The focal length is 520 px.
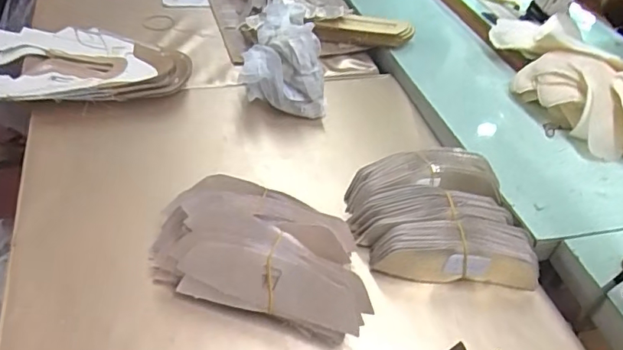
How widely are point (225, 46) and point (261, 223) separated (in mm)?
476

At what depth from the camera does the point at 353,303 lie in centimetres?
45.5

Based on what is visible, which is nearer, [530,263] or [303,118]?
[530,263]

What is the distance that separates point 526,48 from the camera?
0.854 meters

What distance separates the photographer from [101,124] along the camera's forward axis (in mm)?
684

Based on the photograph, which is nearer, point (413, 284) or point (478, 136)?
point (413, 284)

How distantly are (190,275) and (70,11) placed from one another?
28.11 inches

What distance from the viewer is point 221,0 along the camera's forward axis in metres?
1.005

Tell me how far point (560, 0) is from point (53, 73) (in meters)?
0.846

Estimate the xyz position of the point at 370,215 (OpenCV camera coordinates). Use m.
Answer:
(0.063, 0.043, 0.558)

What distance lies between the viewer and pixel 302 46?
2.264 ft

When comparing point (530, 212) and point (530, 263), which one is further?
point (530, 212)

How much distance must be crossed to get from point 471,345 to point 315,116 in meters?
0.366

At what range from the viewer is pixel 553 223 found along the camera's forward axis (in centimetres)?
58.8

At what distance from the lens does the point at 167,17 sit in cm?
87.8

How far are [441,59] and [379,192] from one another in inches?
25.24

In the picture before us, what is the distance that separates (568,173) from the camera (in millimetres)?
677

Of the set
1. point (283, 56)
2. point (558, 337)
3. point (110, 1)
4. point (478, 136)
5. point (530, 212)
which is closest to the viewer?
point (558, 337)

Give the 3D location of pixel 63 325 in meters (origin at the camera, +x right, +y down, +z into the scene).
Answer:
(-0.221, 0.134, 0.462)

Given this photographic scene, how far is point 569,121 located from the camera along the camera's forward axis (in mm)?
725

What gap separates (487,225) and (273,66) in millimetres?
342

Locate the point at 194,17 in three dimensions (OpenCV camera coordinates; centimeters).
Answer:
(-21.0, -28.2, 92.8)

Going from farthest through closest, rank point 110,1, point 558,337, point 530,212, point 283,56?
point 110,1
point 283,56
point 530,212
point 558,337
